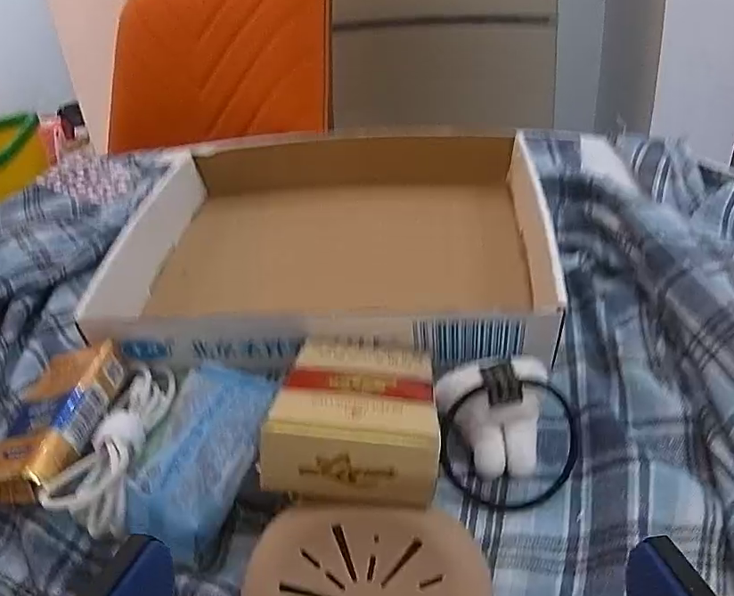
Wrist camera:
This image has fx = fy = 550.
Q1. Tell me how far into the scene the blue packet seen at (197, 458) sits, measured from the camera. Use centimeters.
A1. Around 19.2cm.

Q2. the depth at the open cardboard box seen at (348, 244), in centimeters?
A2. Around 34.1cm.

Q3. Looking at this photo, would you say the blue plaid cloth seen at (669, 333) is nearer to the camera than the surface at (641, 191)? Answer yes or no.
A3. Yes.

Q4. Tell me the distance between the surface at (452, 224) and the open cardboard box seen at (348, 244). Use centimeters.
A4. Around 6.7cm.

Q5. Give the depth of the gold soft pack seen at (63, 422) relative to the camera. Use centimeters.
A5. Around 21.1cm.

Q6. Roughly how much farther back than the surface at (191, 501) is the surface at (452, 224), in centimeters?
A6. Around 16.6cm.

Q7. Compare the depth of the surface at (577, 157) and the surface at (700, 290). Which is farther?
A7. The surface at (577, 157).

